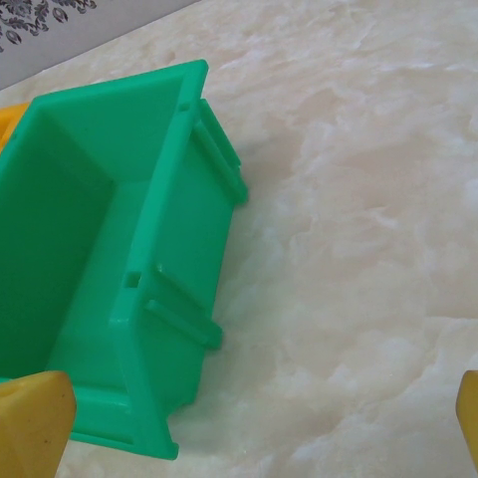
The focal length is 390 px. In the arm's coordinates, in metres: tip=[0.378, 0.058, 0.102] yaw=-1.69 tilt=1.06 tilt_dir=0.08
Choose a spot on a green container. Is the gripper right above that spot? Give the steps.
Green container: pixel (86, 249)
Going straight down, the gripper lands at: (339, 436)
Offset right in the picture ≈ -0.153 m
Offset up in the picture ≈ 0.118 m
Picture right, in the arm's axes = (cos(yaw), sin(yaw)) = (cos(-1.69), sin(-1.69)) = (-0.119, -0.993)
Picture up, in the arm's axes = (-sin(yaw), cos(yaw)) = (0.993, -0.119)
Move = offset right · picture right + offset up · picture up = -0.153 · (-0.119, -0.993) + 0.118 · (0.993, -0.119) = (0.135, 0.138) m
New position = tip + move = (0.378, 0.058) + (0.135, 0.138) = (0.513, 0.196) m
Distance to move = √(0.135² + 0.138²) = 0.193 m
Lined up (within 0.02 m)? 0.193 ≥ 0.02, so no
